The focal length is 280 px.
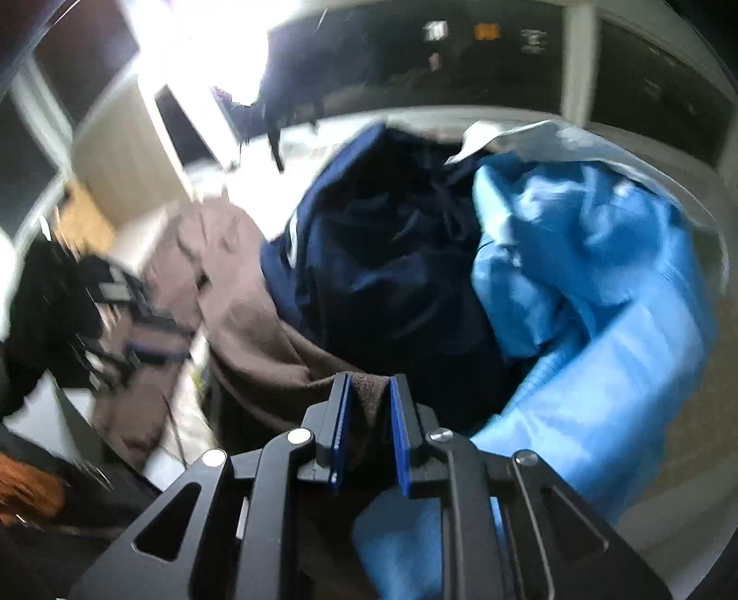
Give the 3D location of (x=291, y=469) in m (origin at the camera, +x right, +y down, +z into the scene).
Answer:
(-0.020, 0.043, 0.063)

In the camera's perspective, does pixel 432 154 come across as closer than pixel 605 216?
No

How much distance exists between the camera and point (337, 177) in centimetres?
19.9

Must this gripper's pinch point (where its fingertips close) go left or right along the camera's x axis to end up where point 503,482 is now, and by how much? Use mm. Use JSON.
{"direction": "right", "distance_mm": 35}

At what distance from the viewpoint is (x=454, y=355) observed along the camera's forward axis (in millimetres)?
162

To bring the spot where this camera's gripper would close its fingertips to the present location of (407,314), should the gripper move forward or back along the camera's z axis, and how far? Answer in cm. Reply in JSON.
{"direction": "forward", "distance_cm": 3.3}

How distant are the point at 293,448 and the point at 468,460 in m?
0.048

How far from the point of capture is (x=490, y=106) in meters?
0.511

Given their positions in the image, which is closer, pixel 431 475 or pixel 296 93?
pixel 431 475

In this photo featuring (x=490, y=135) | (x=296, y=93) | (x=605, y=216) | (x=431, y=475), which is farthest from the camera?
(x=296, y=93)

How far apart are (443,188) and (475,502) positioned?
0.253 meters

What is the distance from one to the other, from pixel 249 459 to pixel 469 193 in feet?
0.859

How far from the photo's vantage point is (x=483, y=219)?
20.7 cm

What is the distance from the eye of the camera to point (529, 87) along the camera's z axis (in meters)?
0.448

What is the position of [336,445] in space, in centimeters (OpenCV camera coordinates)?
(-1.0, 4.1, 7.5)

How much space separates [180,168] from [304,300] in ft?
2.483

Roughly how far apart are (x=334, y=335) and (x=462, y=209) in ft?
0.519

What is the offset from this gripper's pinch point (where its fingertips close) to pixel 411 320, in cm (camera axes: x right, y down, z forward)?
(2.3, -2.9, 3.3)

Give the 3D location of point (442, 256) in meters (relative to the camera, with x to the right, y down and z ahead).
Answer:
(0.050, -0.034, 0.188)

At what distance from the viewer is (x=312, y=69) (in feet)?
1.576

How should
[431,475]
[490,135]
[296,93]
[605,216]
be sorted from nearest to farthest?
[431,475] → [605,216] → [490,135] → [296,93]

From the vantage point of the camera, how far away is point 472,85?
490mm

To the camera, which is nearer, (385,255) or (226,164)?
(385,255)

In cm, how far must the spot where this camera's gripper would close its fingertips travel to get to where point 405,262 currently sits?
8.4

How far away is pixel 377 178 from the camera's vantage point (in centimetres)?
22.8

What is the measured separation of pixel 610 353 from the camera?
93 millimetres

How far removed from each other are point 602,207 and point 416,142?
0.647 feet
